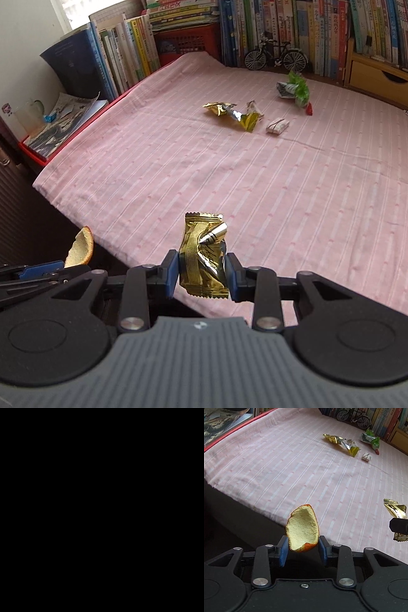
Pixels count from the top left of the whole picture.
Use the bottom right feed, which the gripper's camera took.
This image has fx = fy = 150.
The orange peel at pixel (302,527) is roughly 1.5 inches across.
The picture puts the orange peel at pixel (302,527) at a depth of 6.5 inches.
